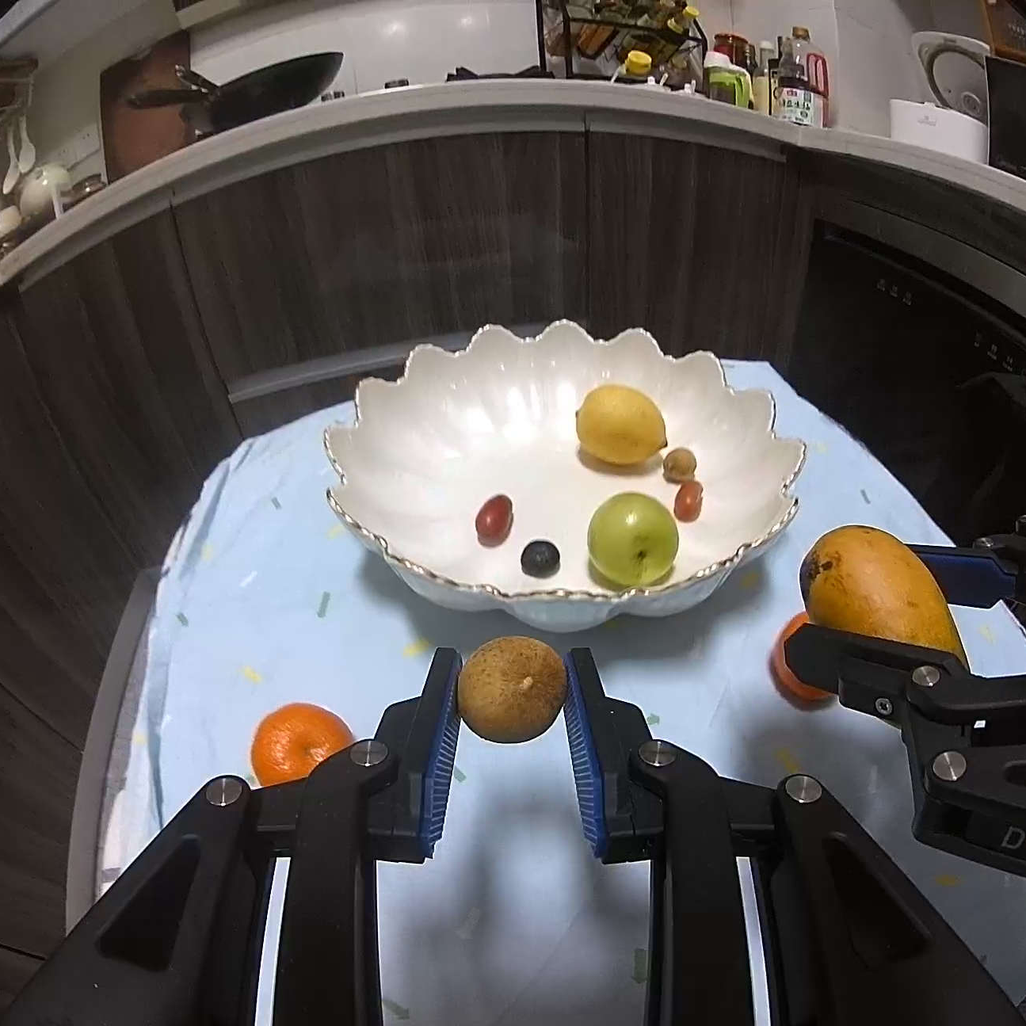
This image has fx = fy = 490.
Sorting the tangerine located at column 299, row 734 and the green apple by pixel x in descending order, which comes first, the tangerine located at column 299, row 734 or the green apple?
the green apple
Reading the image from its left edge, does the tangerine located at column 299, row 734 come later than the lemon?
no
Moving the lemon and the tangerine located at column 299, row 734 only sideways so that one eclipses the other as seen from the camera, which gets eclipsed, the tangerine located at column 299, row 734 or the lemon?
the lemon
